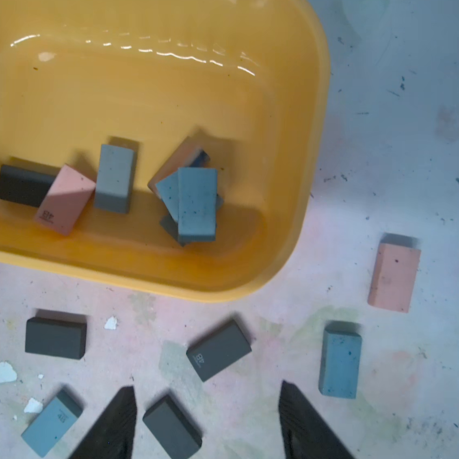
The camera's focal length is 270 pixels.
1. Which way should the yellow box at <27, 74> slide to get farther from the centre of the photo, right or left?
Left
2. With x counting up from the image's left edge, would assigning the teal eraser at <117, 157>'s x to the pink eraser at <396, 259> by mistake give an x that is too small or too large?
Too small
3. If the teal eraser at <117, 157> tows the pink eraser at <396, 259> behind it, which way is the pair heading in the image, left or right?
Left
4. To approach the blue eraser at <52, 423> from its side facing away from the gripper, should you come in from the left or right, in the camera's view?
Left
